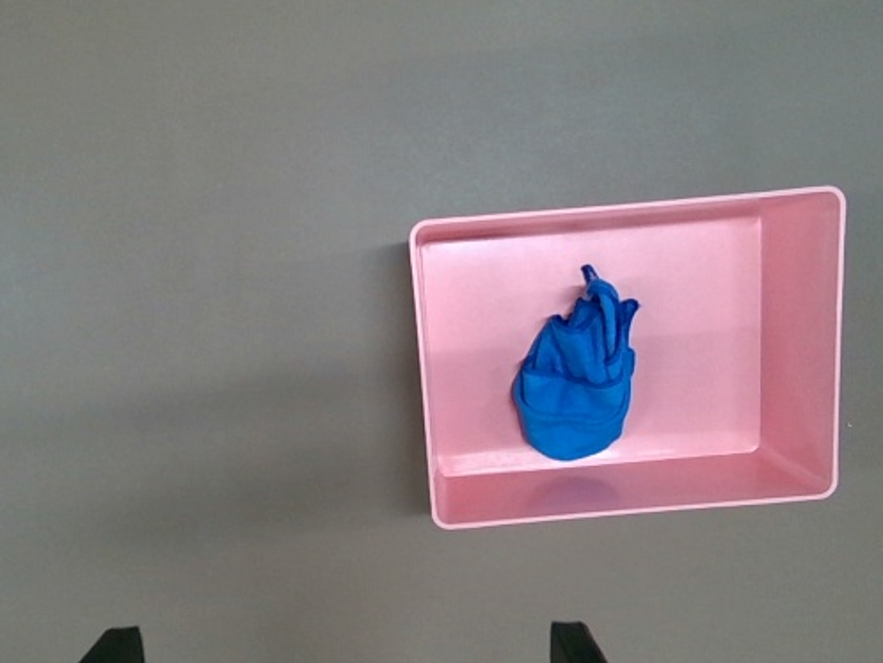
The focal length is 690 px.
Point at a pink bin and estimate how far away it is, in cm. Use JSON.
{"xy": [734, 278], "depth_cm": 60.2}
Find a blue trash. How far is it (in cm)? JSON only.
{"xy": [572, 383], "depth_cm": 59.9}
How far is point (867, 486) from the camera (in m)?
0.64
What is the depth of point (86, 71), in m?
0.58
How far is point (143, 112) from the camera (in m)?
0.58
